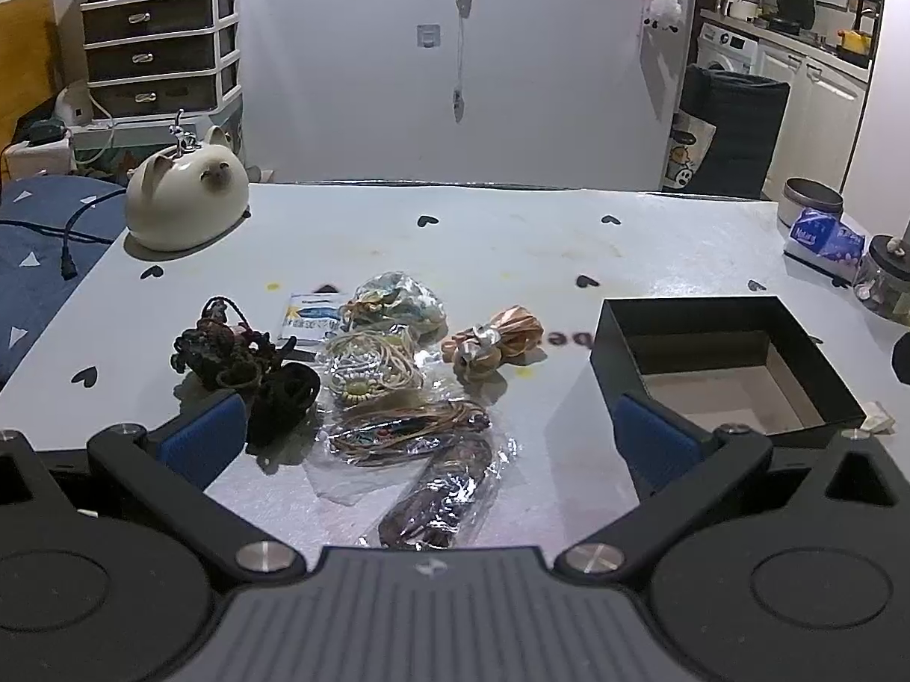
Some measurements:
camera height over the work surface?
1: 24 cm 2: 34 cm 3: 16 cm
2

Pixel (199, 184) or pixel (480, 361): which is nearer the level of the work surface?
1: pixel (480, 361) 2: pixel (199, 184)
1

